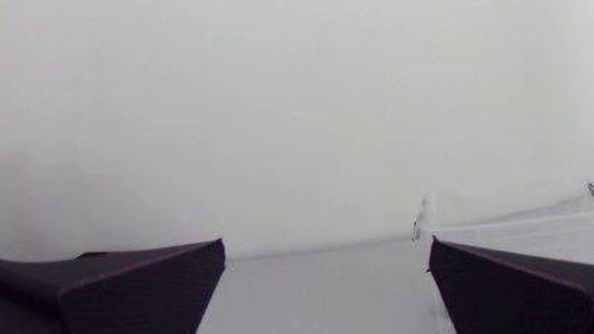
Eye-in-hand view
Is pixel (177, 271) in front of pixel (500, 100), as seen from the camera?
yes
how about pixel (448, 138), is it farther than 20 in from the camera
yes
Check which of pixel (467, 308) and pixel (393, 180) is farther from the camera.
Depth comparison of pixel (467, 308) and pixel (393, 180): the farther is pixel (393, 180).
How far into the scene is pixel (211, 249), counting from the camera? No need to be exact.
The distance between the lens and pixel (211, 249) is 4 in.
What's the depth of pixel (399, 161) in this frame? No need to be exact.
The range from the camera to pixel (399, 161) is 30 in.
Give me the direct distance from pixel (448, 138) to pixel (467, 308). No need to be exact.
From pixel (448, 138) to pixel (467, 308) it is 30 in.
